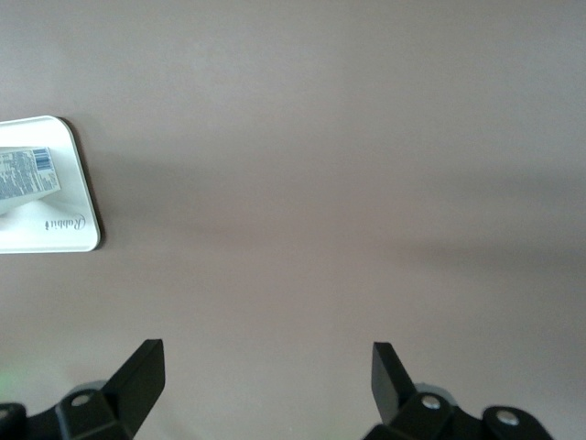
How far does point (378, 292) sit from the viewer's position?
0.508 m

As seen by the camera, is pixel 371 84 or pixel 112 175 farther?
pixel 112 175

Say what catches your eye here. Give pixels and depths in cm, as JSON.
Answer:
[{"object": "milk", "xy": [24, 178], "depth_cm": 52.6}]

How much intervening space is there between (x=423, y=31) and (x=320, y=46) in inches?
4.68

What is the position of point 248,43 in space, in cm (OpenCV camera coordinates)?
(-5.9, -22.4, 44.4)

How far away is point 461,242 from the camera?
18.11 inches

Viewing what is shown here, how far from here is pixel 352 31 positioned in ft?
1.360

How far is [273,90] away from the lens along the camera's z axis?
45.5 cm

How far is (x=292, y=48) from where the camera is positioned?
43.5 cm

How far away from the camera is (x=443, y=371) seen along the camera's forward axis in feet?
1.718

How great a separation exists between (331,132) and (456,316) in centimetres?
30.7

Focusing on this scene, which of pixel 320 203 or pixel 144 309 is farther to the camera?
pixel 144 309

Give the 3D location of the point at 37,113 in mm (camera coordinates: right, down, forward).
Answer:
(-401, -168, 545)

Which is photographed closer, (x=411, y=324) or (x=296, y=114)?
(x=296, y=114)

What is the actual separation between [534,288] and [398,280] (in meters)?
0.171

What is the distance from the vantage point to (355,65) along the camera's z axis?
0.424m

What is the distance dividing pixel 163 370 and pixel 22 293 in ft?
2.309

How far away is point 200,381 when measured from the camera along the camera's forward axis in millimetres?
642
